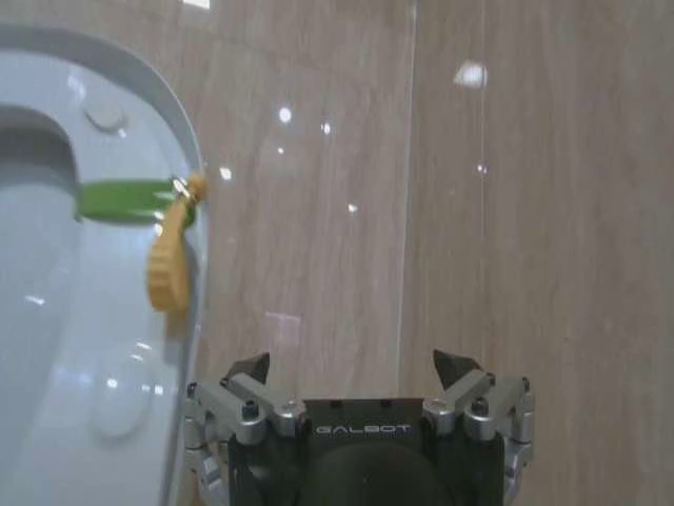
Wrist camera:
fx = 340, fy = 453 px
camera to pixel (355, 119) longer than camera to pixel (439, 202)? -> yes
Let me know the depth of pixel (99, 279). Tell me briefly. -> 24.3 centimeters or so.
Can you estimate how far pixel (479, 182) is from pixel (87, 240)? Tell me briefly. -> Around 39.6 centimeters.
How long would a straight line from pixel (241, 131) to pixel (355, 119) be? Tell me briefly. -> My estimate is 21.0 centimeters.
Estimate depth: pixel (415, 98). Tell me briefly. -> It's roughly 66.6 centimeters from the lens.
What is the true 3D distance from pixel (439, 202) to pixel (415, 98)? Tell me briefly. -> Approximately 22.7 centimeters.
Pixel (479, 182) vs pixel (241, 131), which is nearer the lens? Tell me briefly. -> I'd say pixel (479, 182).
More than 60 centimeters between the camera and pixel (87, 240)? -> no
